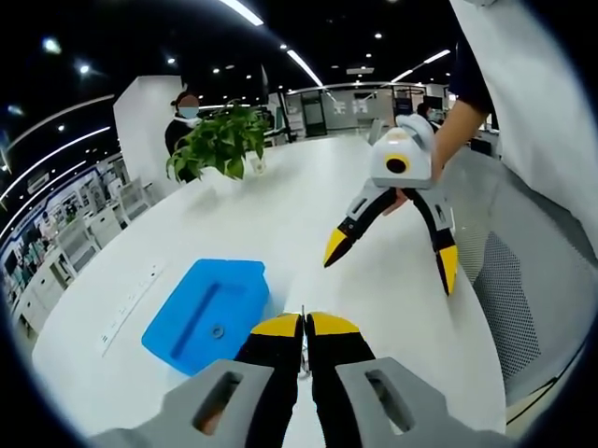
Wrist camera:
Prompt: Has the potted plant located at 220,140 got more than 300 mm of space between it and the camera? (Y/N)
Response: Y

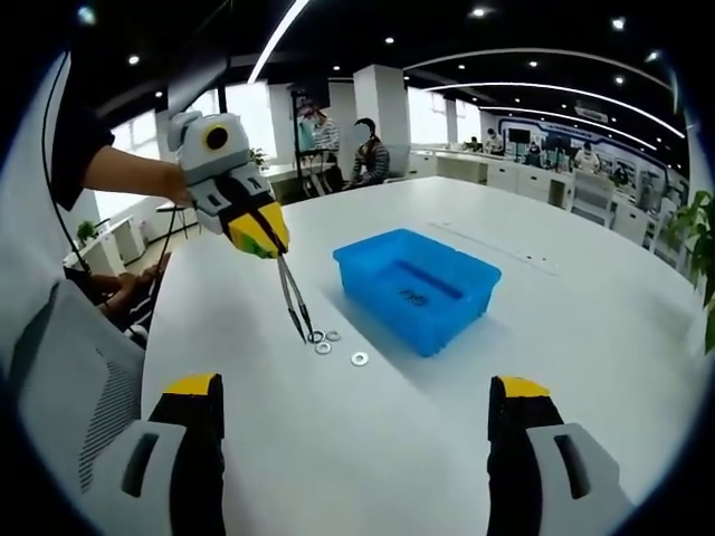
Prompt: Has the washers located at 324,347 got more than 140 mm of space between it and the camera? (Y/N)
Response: Y

